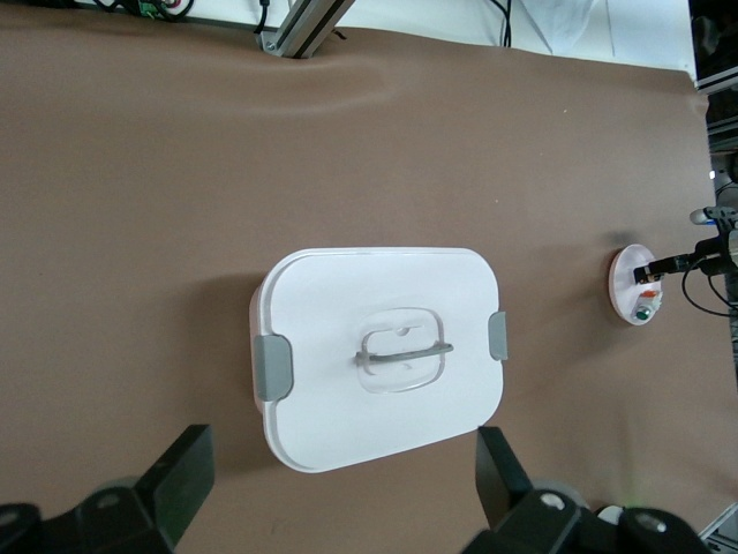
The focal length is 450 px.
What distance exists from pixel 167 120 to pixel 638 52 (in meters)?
1.093

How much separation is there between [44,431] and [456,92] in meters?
0.761

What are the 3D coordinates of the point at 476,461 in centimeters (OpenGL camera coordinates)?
(3.5, -5.9, -14.8)

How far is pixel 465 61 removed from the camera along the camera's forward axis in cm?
78.9

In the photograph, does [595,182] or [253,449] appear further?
[595,182]

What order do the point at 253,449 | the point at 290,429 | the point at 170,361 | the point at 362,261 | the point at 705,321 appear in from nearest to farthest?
the point at 290,429
the point at 362,261
the point at 170,361
the point at 253,449
the point at 705,321

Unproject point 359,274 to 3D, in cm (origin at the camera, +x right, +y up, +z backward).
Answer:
(-1.5, 0.9, -50.0)

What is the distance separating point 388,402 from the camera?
0.511 meters

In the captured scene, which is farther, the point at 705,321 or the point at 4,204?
the point at 705,321

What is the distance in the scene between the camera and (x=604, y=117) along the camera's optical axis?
98.7 centimetres

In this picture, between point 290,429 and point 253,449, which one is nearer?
point 290,429

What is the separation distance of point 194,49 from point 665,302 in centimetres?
113.2

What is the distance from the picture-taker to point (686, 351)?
112.3cm

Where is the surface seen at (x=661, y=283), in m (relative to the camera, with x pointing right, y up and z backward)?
(0.702, -0.003, -1.078)

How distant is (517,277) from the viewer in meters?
0.834

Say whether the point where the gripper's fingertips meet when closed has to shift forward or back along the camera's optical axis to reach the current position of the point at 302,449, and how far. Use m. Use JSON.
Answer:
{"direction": "forward", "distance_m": 0.295}

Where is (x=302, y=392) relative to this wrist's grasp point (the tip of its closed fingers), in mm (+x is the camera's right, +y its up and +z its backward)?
(-62, -52, -296)

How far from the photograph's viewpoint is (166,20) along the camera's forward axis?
1.829ft

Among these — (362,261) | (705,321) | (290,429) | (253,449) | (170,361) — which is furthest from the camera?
(705,321)

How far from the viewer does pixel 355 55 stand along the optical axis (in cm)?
67.0

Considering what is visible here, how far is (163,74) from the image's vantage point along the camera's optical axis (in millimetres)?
549

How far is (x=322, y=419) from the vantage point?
0.470 metres

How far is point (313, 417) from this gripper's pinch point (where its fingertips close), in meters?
0.315

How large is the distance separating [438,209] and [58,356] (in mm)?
564

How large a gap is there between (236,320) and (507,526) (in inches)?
20.91

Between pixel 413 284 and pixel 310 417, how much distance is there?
192mm

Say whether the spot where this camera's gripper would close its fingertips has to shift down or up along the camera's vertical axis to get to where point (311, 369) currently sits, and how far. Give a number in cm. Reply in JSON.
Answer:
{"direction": "down", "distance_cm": 2.9}
